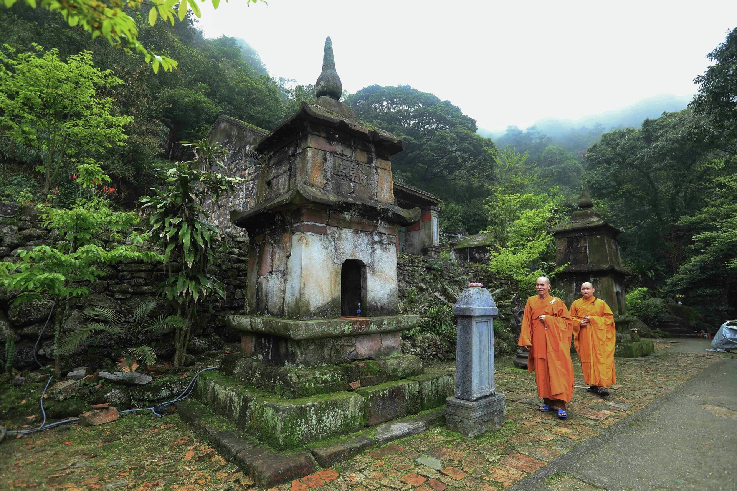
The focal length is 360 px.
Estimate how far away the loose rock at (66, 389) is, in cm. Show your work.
Edges: (48, 396), (80, 381)
Real size ≈ 42.2 cm
Size in pixels = sqrt((80 - 48)^2 + (396 - 381)^2) = 35 px
Distance = focal length * real size / size in pixels = 360 * 42.2 / 35 = 434.1 cm
